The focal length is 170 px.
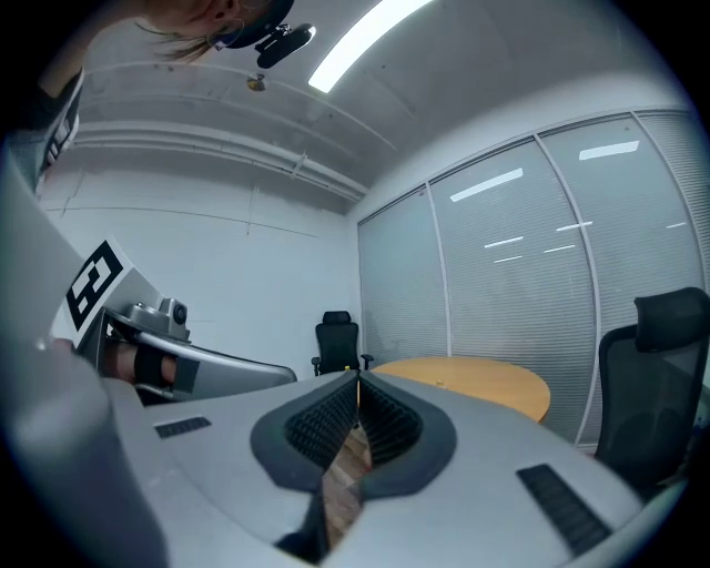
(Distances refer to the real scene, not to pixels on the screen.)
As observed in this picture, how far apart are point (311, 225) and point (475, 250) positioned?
76.12 inches

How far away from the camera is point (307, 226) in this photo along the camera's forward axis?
2123mm

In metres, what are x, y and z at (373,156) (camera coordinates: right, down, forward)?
(0.223, -1.936, 2.107)

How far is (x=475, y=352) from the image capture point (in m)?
1.10

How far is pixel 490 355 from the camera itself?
1.01 metres

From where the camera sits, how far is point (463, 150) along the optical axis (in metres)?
1.16

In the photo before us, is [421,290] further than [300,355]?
No

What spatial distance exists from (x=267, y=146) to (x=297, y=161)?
1.162 ft

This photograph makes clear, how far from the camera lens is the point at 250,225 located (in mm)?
1688

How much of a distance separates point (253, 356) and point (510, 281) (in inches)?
93.83

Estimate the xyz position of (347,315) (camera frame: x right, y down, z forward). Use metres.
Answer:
(-0.131, 0.350, 2.098)

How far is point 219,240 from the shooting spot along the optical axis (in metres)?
1.47

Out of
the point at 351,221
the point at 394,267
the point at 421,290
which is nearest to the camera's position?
the point at 421,290

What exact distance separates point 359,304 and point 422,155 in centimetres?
191.6

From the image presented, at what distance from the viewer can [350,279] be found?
7.669 feet

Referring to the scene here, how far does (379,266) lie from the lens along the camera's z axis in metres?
1.94

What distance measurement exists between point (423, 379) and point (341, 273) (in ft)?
5.76

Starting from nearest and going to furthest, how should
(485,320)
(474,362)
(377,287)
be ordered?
(474,362), (485,320), (377,287)

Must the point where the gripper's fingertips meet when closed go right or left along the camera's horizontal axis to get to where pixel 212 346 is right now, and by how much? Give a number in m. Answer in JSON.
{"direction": "left", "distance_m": 1.437}

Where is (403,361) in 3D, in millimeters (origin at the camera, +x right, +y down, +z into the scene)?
(350, 569, 1223)

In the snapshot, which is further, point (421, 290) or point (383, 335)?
point (383, 335)

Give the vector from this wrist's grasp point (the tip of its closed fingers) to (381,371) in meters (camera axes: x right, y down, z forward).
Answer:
(0.156, 0.491, 0.922)

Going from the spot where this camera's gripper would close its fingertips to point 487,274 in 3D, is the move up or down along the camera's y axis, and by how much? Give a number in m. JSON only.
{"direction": "up", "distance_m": 0.154}

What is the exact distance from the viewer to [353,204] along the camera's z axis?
7.854 feet

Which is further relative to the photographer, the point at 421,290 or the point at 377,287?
the point at 377,287

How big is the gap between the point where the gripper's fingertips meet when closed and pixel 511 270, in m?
1.39

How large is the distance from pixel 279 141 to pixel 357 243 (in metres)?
1.80
